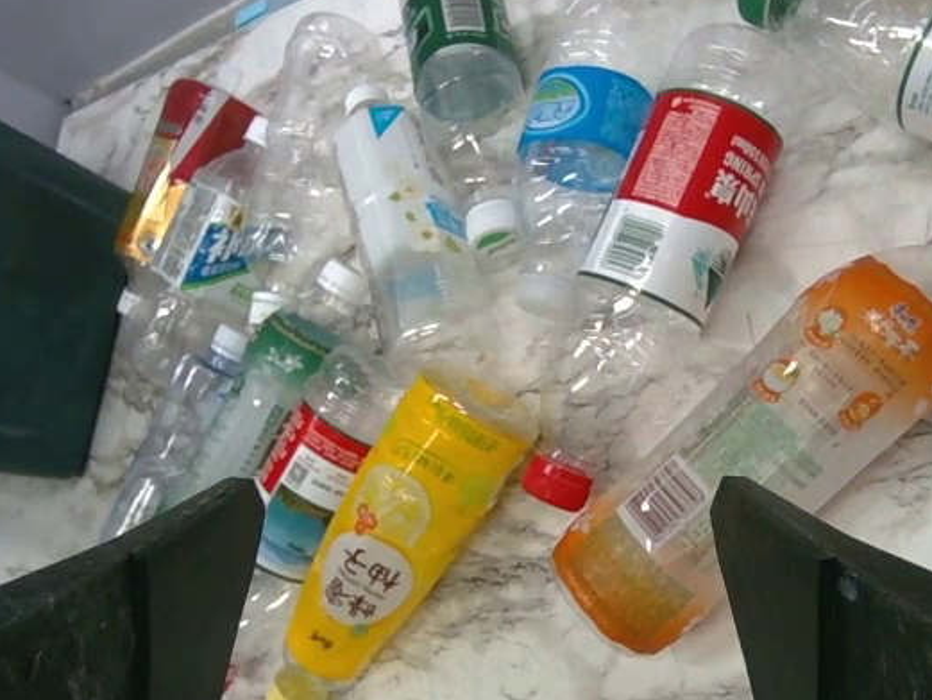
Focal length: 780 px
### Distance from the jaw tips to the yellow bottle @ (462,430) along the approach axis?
14 centimetres.

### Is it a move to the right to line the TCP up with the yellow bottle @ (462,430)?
No.

